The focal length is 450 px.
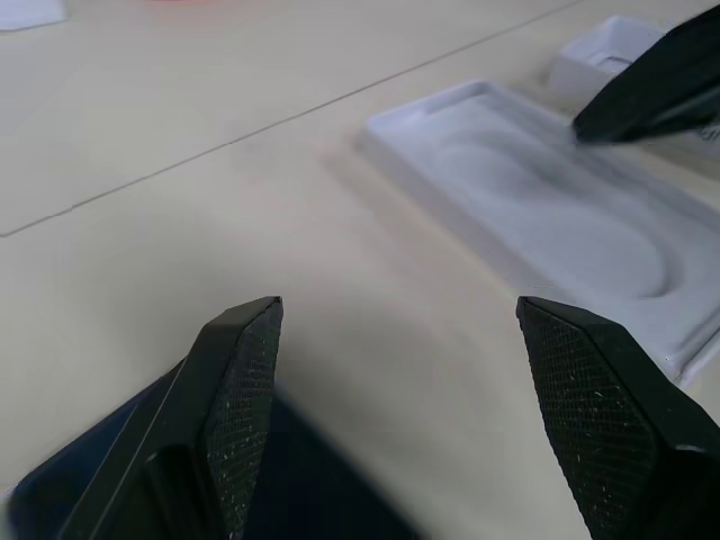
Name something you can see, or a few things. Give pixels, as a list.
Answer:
- white carton [614, 46]

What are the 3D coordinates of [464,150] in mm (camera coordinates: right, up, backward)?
(61, 71, -260)

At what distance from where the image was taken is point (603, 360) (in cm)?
6.9

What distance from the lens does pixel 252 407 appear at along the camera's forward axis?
0.077 metres

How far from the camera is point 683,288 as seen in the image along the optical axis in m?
0.201

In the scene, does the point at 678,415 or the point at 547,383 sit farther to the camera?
the point at 547,383

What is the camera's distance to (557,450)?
8.4 cm

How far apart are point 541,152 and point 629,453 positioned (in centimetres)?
23.4

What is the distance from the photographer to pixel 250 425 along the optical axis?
0.249ft

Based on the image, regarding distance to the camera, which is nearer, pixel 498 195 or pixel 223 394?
pixel 223 394

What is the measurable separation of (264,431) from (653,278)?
19.9 centimetres

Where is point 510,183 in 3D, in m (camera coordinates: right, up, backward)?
(0.083, 0.048, -0.244)

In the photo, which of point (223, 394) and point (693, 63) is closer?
point (223, 394)

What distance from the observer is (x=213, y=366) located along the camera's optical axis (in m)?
0.068

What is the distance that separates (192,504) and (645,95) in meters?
0.172

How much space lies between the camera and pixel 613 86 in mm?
153

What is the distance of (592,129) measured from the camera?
15.8cm

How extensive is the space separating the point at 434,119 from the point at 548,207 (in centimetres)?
9.2
